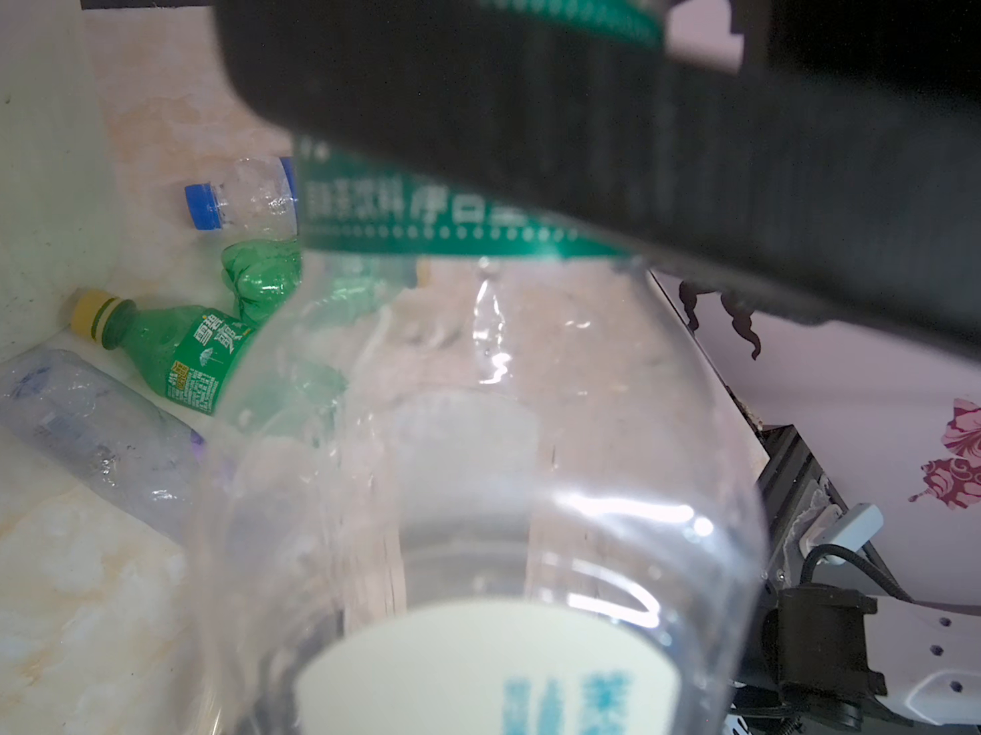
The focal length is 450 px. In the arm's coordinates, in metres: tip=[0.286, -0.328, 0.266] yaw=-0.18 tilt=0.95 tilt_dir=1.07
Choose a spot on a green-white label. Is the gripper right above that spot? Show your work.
Green-white label: pixel (211, 346)
Spot straight below the gripper: (310, 609)
Gap right in the image ≈ -0.083 m
Gap up in the image ≈ 0.139 m
Image right, in the arm's axes = (cos(yaw), sin(yaw)) = (cos(-0.18), sin(-0.18)) = (0.984, -0.179)
Image up, in the arm's axes = (-sin(yaw), cos(yaw)) = (0.179, 0.984)
Move = gap right × image right + gap up × image up = -0.083 × (0.984, -0.179) + 0.139 × (0.179, 0.984) = (-0.057, 0.152) m
Target = tip + move = (0.286, -0.328) + (-0.057, 0.152) = (0.229, -0.176) m
Distance to move = √((-0.057)² + 0.152²) = 0.162 m
Lined up (within 0.02 m)? 0.162 ≥ 0.02, so no
